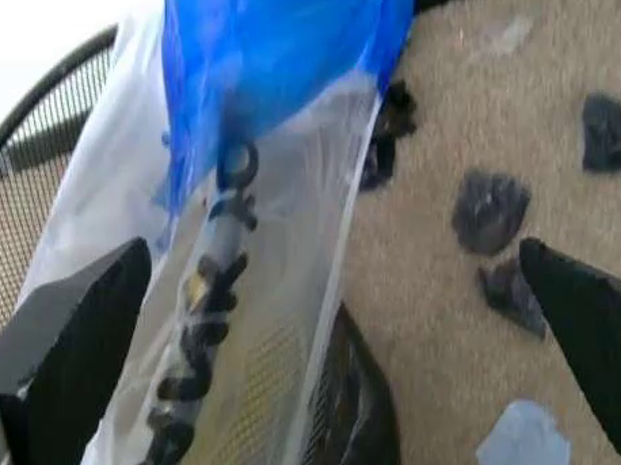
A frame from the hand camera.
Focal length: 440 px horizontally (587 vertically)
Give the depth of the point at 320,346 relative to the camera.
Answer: 19.7 cm
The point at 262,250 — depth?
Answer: 15.3 cm
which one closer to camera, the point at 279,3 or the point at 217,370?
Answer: the point at 217,370
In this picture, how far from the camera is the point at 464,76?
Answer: 45.0 cm
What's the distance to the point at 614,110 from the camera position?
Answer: 36.8 cm
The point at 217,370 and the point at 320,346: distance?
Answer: 7.2 cm
